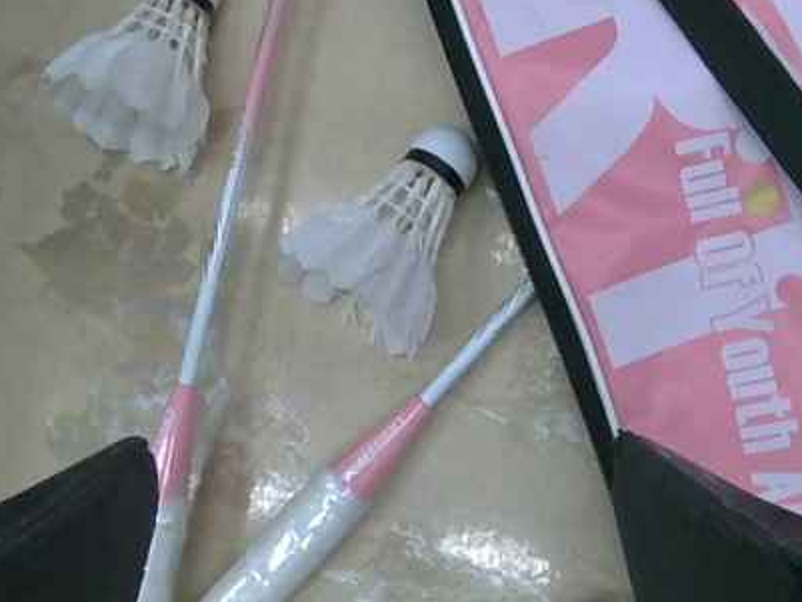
Relative to where the hand is now, is the pink bag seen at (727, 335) left or right? Answer in a sentence.
With the gripper as reference, the pink bag sits to the right.

How far does the hand need to go straight ahead to be even with the white feather shuttlecock seen at (371, 247)? Answer in a sentence.
Along the tool axis, the white feather shuttlecock seen at (371, 247) sits beyond the tool tip by 11.7cm.

Report the distance the pink bag lies ahead of the fingertips along the gripper's heading. Answer in a sentence.
Along where the gripper points, the separation between its tips and the pink bag is 9.9cm.

Is the pointing axis of your fingers within 3.4cm of the white feather shuttlecock seen at (371, 247)? (Y/N)
N

